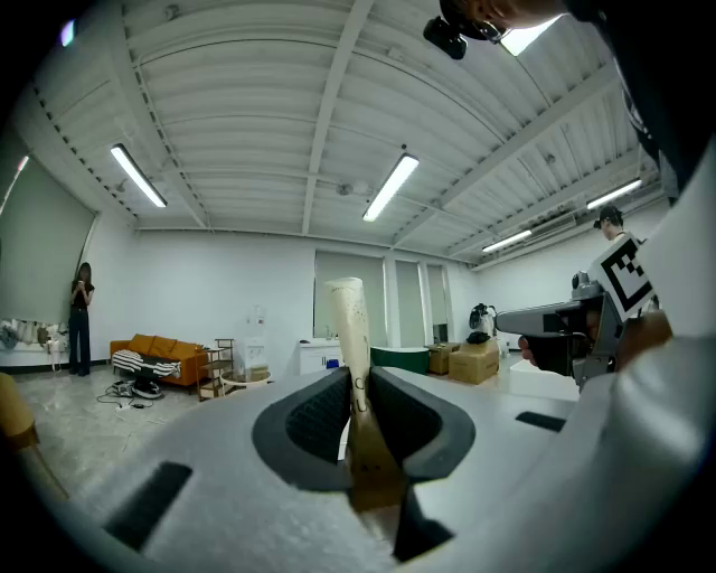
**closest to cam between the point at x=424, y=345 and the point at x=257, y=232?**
point at x=257, y=232

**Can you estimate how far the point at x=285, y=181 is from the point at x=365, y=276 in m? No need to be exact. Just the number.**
2.4

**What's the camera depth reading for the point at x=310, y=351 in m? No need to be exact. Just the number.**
2.4

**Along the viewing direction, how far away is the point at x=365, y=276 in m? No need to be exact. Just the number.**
3.7

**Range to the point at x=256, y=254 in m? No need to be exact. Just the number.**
2.9

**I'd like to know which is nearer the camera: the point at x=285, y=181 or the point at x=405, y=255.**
point at x=285, y=181

